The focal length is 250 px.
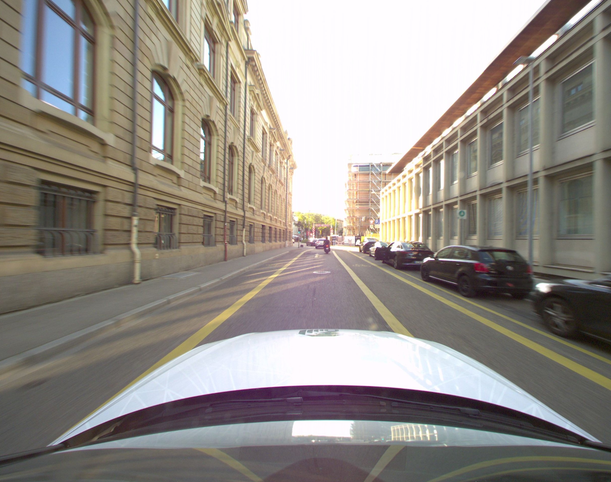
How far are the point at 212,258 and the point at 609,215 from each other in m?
15.5

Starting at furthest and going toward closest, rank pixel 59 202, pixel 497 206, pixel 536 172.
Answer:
1. pixel 497 206
2. pixel 536 172
3. pixel 59 202

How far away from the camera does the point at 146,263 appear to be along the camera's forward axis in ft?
27.0

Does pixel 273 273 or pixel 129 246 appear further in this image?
pixel 273 273

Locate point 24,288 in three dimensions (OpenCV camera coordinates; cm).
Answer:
(-534, 90, 493)

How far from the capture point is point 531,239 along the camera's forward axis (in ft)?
32.3

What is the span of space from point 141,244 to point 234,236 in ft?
30.0

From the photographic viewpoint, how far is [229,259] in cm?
1558

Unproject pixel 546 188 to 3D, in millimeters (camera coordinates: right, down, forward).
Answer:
(9337, -1996, 9082)

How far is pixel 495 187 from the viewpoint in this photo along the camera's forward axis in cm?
1175

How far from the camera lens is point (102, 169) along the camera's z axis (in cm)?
653

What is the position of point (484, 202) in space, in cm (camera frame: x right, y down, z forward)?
(980, -206, 1295)

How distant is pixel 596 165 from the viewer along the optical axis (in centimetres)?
725

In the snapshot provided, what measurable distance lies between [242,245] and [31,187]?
13126 mm

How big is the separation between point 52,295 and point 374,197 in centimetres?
5553

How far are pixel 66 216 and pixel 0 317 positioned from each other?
242 cm

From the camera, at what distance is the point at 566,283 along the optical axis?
3.85 meters

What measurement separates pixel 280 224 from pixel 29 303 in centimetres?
3035

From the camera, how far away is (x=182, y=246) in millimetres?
10398

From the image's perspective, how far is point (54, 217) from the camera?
18.8 feet

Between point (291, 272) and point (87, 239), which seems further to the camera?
point (291, 272)

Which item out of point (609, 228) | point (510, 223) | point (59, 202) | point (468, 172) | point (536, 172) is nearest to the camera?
point (59, 202)

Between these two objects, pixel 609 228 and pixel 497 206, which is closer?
pixel 609 228
